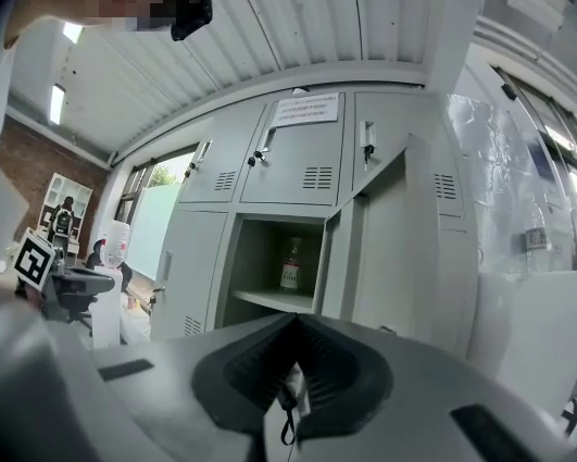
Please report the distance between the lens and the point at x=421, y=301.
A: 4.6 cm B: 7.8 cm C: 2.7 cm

B

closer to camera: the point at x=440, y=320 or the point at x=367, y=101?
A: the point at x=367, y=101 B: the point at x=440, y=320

B

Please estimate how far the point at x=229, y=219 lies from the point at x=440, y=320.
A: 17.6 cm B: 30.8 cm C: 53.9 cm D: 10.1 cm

C

